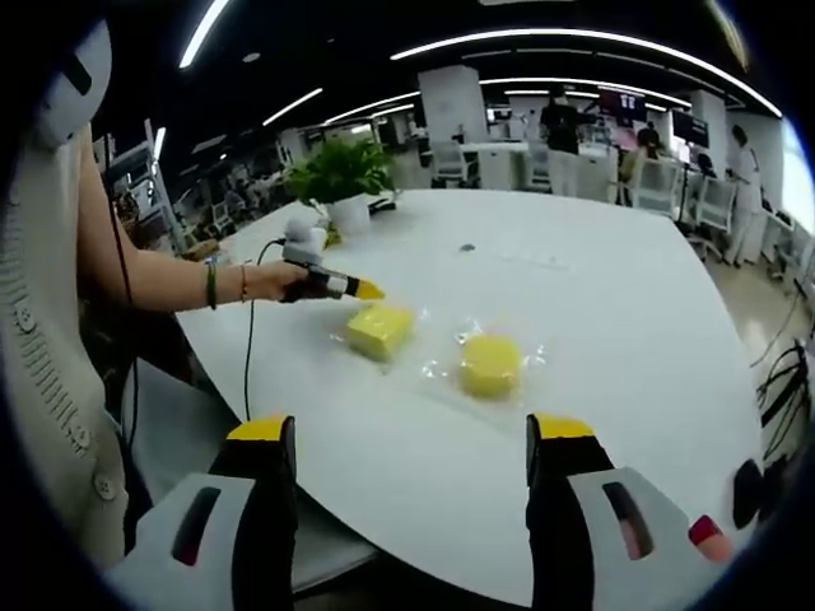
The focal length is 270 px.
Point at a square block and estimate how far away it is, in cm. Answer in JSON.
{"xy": [380, 330], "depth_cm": 39.3}
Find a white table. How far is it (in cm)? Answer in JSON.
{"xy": [611, 293], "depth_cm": 40.7}
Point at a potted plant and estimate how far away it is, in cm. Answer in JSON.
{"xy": [334, 172], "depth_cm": 74.6}
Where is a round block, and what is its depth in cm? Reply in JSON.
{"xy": [489, 363], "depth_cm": 31.0}
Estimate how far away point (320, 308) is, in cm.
54.8
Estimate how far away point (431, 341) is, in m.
0.412
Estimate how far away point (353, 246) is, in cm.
80.0
